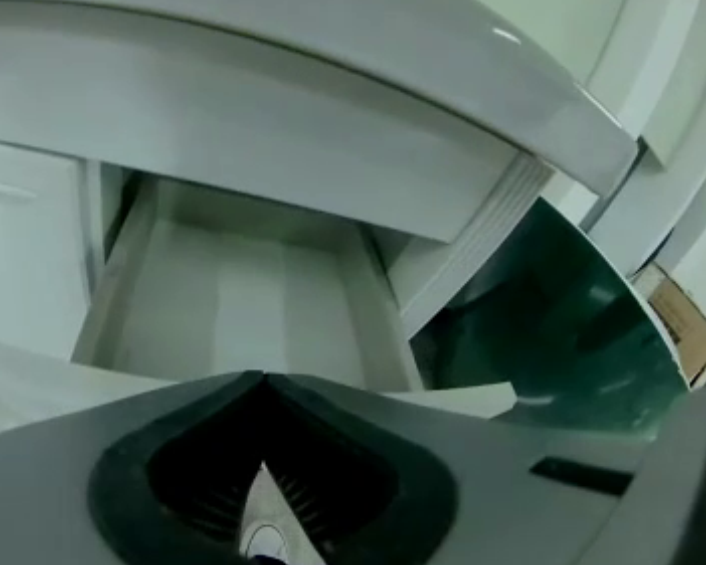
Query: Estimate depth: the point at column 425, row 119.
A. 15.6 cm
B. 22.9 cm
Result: A. 15.6 cm
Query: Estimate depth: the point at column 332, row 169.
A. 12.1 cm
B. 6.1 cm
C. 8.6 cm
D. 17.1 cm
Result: D. 17.1 cm
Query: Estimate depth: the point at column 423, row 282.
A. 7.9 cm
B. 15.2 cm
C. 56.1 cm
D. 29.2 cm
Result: D. 29.2 cm
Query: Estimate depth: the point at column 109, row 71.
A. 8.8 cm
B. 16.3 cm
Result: A. 8.8 cm
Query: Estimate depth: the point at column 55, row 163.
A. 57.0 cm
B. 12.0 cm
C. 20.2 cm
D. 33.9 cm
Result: B. 12.0 cm
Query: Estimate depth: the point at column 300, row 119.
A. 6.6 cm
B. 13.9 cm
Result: B. 13.9 cm
